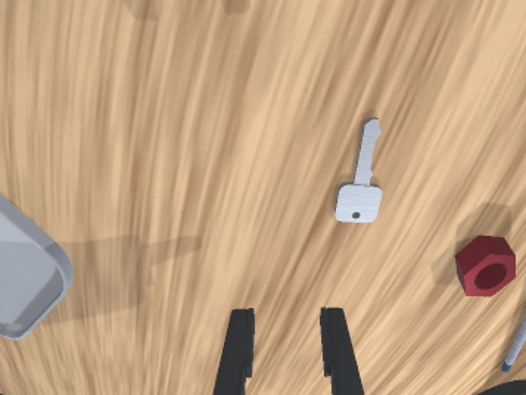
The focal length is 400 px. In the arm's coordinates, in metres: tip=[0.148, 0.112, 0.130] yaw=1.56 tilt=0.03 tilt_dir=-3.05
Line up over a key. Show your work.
Key: at (361, 187)
Going straight down, the gripper lands at: (286, 212)
Gap right in the picture ≈ 0.035 m
Gap up in the picture ≈ 0.016 m
Picture right, in the arm's axes = (cos(yaw), sin(yaw)) = (cos(1.56), sin(1.56)) = (0.011, 1.000)
Picture up, in the arm's axes = (-sin(yaw), cos(yaw)) = (-1.000, 0.011)
Move = gap right × picture right + gap up × picture up = 0.035 × (0.011, 1.000) + 0.016 × (-1.000, 0.011) = (-0.016, 0.035) m
Target = tip + move = (0.148, 0.112) + (-0.016, 0.035) = (0.132, 0.147) m
Distance to move = √((-0.016)² + 0.035²) = 0.038 m
Lined up to begin with (within 0.02 m)? 0.038 ≥ 0.02, so no
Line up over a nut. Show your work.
Nut: at (482, 257)
Going straight down, the gripper lands at: (286, 212)
Gap right in the picture ≈ 0.104 m
Gap up in the picture ≈ -0.021 m
Picture right, in the arm's axes = (cos(yaw), sin(yaw)) = (cos(1.56), sin(1.56)) = (0.011, 1.000)
Picture up, in the arm's axes = (-sin(yaw), cos(yaw)) = (-1.000, 0.011)
Move = gap right × picture right + gap up × picture up = 0.104 × (0.011, 1.000) + (-0.021) × (-1.000, 0.011) = (0.022, 0.104) m
Target = tip + move = (0.148, 0.112) + (0.022, 0.104) = (0.170, 0.216) m
Distance to move = √(0.022² + 0.104²) = 0.106 m
Lined up to begin with (within 0.02 m)? 0.106 ≥ 0.02, so no
